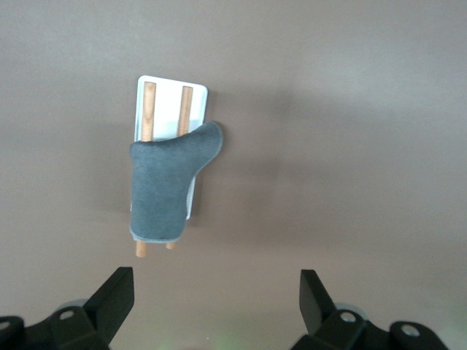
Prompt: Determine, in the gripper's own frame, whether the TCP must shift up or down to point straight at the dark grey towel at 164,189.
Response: up

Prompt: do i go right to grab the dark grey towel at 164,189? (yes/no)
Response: no

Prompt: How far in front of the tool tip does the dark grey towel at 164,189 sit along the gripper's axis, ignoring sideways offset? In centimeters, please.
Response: 21.4

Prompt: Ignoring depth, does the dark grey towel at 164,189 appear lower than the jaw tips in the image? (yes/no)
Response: no

